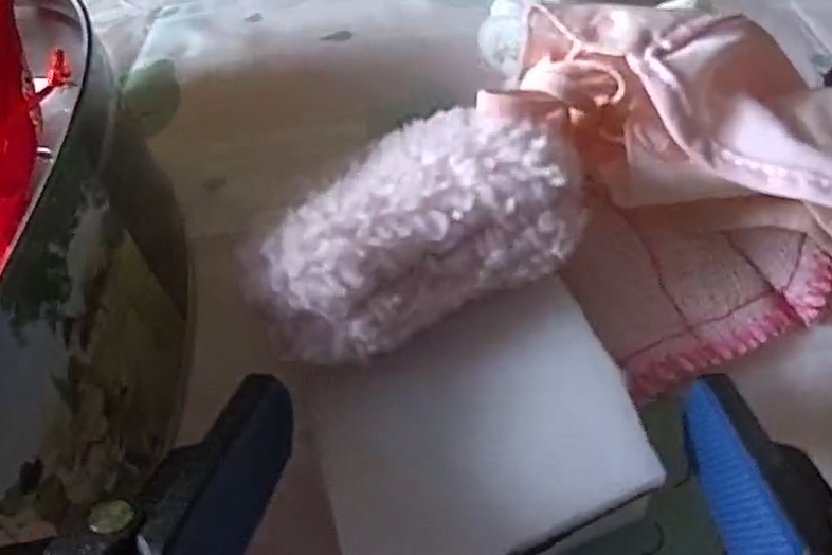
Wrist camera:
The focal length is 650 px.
(1) Toward the white sponge block seen at 483,445: must the pink waffle-weave cloth seen at 697,297 shift left or right in the frame?
Solution: Left.
(2) Relative to the pink waffle-weave cloth seen at 697,297, which way is the fluffy pink sock in the photo: right or left?
Solution: Left.
(3) left or right: which way does the fluffy pink sock go to reach the round metal cookie tin seen at 124,253?
Solution: Left.
(4) Is the crumpled peach cotton garment seen at 674,118 sitting left or right of the fluffy pink sock in the photo?
Solution: Right.
